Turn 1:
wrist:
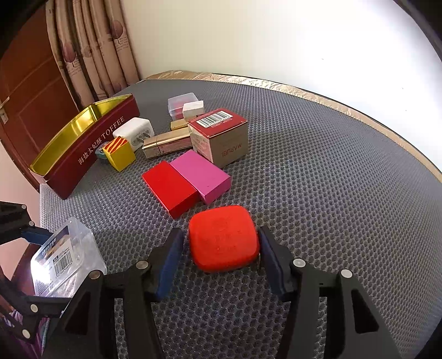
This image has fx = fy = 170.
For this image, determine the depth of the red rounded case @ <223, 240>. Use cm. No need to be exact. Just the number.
11

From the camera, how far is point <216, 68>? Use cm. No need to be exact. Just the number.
46

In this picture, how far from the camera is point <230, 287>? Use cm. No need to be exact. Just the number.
12

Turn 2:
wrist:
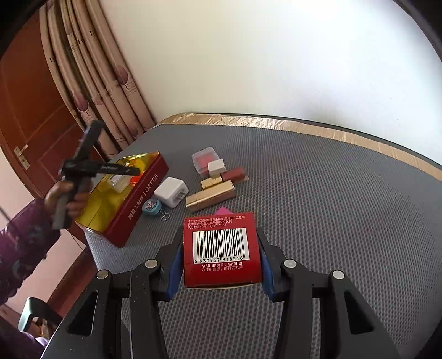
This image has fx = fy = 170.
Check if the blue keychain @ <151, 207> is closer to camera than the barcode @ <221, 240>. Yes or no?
No

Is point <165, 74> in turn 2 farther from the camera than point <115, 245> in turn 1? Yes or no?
Yes

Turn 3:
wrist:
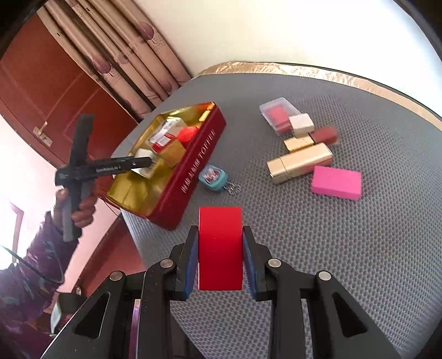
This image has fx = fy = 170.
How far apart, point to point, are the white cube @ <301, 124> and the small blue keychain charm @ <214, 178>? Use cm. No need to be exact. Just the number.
14

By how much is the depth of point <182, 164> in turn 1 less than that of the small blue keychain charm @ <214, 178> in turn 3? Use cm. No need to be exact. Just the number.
5

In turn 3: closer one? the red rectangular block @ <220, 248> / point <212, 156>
red rectangular block @ <220, 248>

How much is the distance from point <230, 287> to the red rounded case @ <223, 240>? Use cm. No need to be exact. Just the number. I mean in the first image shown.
5

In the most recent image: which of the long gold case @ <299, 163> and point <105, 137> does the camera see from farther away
point <105, 137>

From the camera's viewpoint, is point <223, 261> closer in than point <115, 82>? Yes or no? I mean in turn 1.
Yes

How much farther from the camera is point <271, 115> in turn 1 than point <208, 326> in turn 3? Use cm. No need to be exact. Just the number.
13

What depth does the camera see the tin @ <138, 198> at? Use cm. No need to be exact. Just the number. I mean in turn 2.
32

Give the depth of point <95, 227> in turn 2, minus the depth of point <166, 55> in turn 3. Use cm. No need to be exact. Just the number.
-35

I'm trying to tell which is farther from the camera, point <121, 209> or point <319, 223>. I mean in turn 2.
point <121, 209>

